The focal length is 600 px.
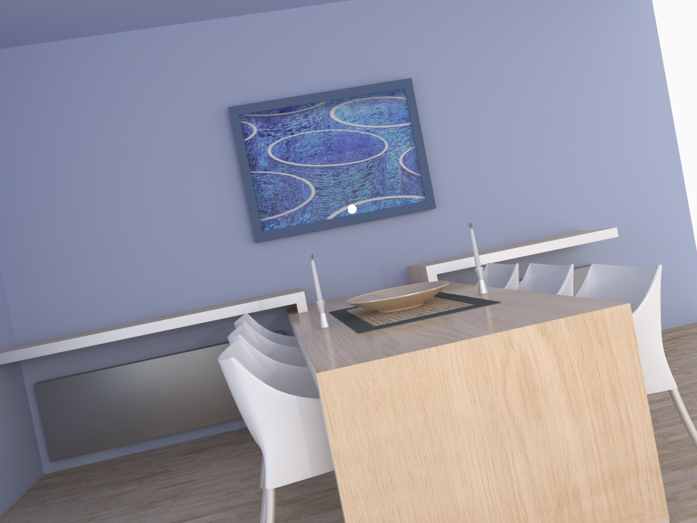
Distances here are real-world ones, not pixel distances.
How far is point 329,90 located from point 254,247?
1.19 meters

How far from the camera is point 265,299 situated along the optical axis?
11.8 feet

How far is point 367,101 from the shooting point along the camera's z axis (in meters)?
4.07

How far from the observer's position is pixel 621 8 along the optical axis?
14.5ft

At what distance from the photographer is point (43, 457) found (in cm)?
385

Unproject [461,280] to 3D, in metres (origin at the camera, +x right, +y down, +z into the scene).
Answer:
(0.80, 0.13, 4.24)

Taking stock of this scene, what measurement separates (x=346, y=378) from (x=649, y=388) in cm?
108

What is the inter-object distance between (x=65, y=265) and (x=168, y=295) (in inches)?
26.4

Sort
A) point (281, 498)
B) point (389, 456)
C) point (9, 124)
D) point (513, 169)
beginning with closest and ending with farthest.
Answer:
1. point (389, 456)
2. point (281, 498)
3. point (9, 124)
4. point (513, 169)

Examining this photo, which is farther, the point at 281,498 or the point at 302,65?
the point at 302,65

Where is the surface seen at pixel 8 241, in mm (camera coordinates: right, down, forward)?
(-2150, -127, 3817)

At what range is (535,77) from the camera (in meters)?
4.31

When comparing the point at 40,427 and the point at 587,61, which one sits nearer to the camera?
the point at 40,427

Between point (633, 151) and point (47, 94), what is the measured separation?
405cm

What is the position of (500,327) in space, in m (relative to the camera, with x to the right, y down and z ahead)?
(0.48, 0.21, 1.89)

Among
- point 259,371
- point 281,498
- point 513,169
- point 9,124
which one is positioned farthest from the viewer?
point 513,169

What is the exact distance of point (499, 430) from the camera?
5.99 feet

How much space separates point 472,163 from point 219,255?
6.11 feet

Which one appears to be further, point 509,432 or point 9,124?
point 9,124

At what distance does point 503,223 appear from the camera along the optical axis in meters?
4.28

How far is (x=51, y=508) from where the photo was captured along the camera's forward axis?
318cm

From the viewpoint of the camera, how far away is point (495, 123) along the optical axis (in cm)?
427

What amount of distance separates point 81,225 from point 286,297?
4.75 ft
